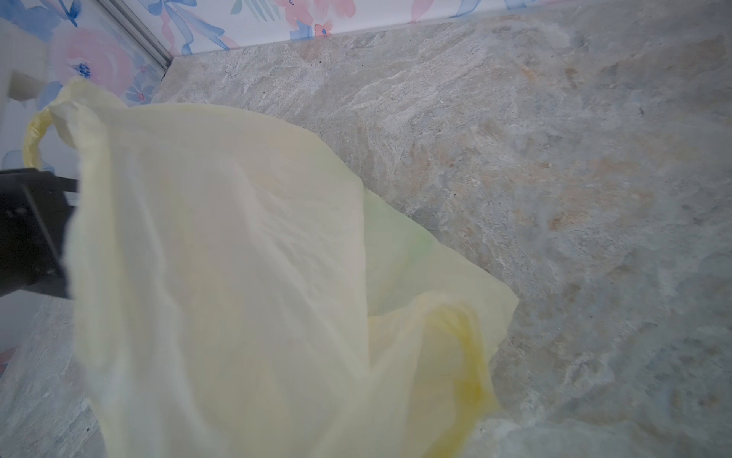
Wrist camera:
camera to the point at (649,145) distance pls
Looks like 25.6 centimetres.
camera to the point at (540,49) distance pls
Looks like 33.0 centimetres.
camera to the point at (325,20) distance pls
Looks like 45.5 centimetres.
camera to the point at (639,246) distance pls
Looks like 23.1 centimetres.
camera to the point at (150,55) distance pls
Looks like 60.3 centimetres.
